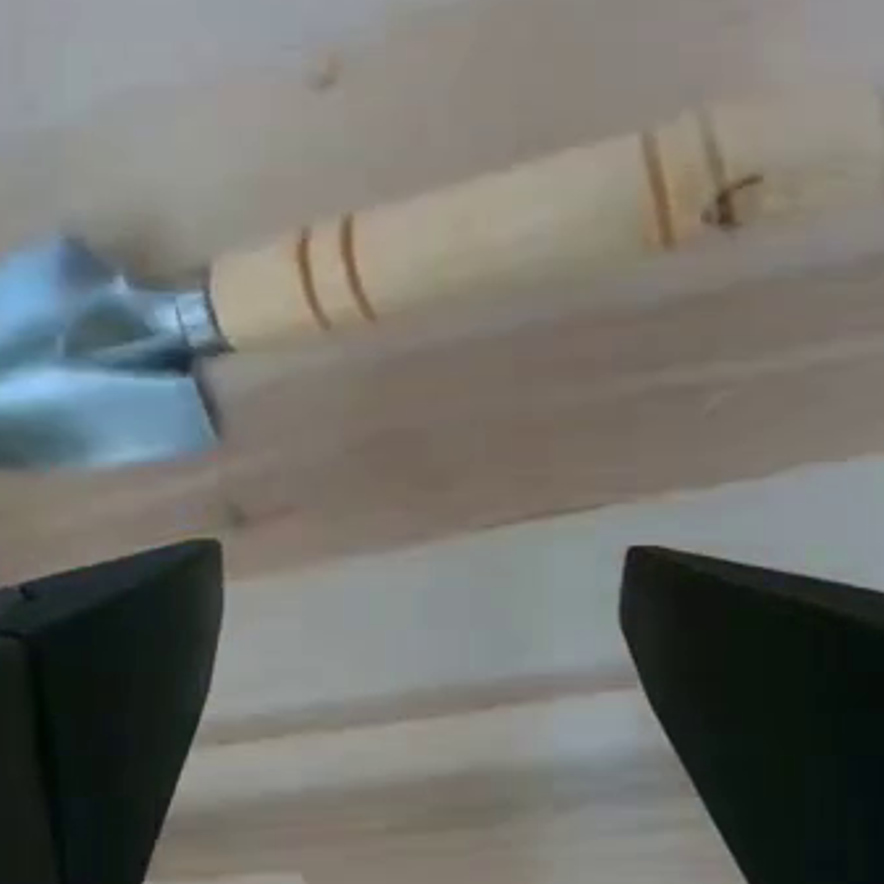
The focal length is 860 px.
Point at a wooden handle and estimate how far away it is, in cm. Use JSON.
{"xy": [754, 163], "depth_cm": 10.1}
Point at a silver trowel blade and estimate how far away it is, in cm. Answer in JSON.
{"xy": [24, 368], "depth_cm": 14.2}
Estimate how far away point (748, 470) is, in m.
0.15
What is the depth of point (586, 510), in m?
0.15
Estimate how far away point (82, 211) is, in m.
0.14
